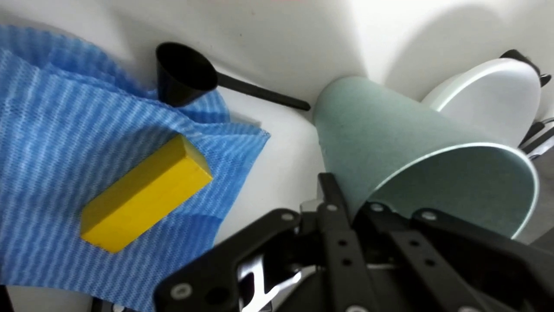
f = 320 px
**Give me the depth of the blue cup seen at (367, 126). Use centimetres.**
16.3

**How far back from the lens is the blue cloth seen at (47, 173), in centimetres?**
18.4

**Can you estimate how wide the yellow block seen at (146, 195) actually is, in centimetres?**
3.6

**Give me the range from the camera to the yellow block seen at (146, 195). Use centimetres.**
19.1

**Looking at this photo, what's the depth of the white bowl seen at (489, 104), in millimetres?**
291

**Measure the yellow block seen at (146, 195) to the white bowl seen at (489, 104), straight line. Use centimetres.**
29.9

